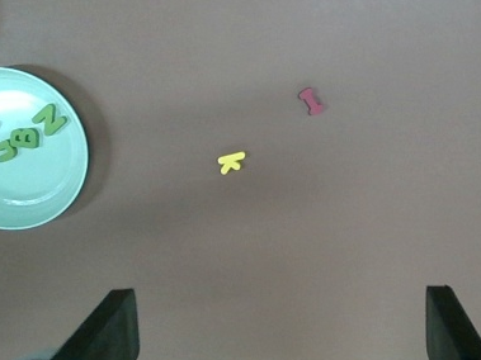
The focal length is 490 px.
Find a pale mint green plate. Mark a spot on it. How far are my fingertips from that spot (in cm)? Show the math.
Where the fingertips would meet: at (282, 294), depth ≈ 16.4 cm
Pale mint green plate: at (20, 193), depth ≈ 61.1 cm
Ahead = object depth − fingertip depth = 61.1 − 16.4 = 44.7 cm
Right of the fingertips ≈ -35.8 cm
Down from the fingertips ≈ 3.7 cm
Total distance = √(ahead² + right² + down²) = √(44.7² + (-35.8)² + 3.7²) = 57.4 cm
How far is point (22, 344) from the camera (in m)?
0.655
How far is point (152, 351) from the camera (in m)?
0.659
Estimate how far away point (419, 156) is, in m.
0.615
